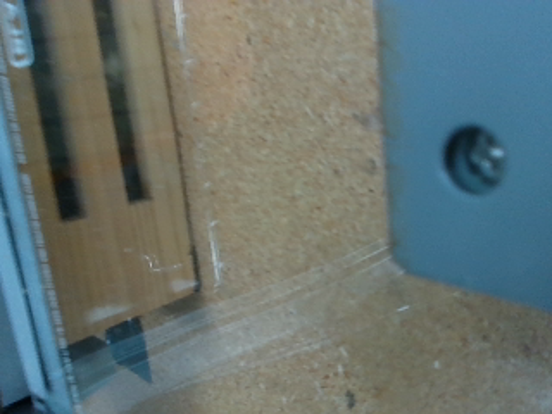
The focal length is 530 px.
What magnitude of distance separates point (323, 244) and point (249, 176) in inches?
1.48

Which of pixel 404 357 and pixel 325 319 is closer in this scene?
pixel 404 357

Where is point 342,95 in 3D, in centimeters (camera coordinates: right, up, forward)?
(1.5, 3.0, 14.1)

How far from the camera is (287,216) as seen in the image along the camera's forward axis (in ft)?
0.557

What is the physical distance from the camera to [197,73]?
0.619ft

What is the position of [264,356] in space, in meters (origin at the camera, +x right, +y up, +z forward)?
(-0.008, -0.057, 0.200)

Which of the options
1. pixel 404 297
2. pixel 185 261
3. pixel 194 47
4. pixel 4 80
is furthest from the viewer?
pixel 185 261

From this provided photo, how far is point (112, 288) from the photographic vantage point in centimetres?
19.7

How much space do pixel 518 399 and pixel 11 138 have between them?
0.534ft

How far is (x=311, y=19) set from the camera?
0.471ft

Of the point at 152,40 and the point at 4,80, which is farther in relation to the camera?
the point at 152,40

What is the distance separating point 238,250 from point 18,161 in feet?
0.260

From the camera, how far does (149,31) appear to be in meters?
0.196

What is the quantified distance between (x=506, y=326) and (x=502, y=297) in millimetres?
77

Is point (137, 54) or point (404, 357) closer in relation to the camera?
point (404, 357)

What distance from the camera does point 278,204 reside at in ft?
0.563

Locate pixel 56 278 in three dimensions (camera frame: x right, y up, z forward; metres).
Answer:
(-0.079, -0.025, 0.183)

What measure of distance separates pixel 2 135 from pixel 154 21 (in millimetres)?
68

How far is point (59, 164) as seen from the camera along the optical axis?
18.0 centimetres

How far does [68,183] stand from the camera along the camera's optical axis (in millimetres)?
182

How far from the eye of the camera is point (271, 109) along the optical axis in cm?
16.4

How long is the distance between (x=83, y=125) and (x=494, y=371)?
0.149 m

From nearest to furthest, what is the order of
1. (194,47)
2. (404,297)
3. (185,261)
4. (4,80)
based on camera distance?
(404,297), (4,80), (194,47), (185,261)
